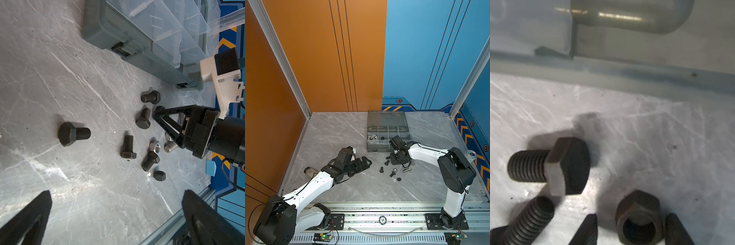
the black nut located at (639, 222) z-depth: 0.093m
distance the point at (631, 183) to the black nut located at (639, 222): 0.017m
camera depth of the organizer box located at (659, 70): 0.082m
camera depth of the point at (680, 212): 0.095m
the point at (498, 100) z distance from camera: 0.100m
